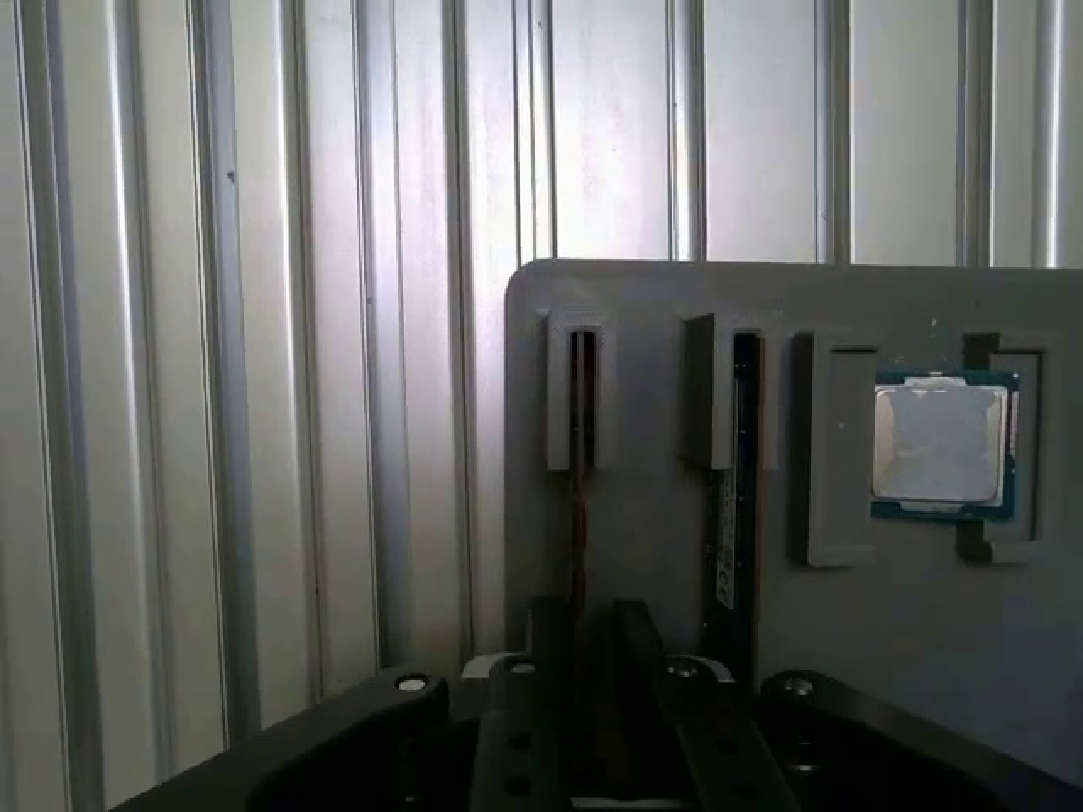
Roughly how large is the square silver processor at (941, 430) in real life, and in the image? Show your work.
Actual span ≈ 3.3 cm
Endpoints: (939, 509), (943, 377)
Span in pixels = √((943 − 939)² + (509 − 377)²) = 132 px
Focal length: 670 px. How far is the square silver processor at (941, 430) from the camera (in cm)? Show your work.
Distance = focal length × actual span ÷ span in pixels = 670 × 3.3 ÷ 132 = 16.8 cm
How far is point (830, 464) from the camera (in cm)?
16.2
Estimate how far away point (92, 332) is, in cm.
16.4
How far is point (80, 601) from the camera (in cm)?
16.8
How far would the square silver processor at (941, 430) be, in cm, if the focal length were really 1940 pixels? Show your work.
Distance = focal length × actual span ÷ span in pixels = 1940 × 3.3 ÷ 132 = 48.5 cm
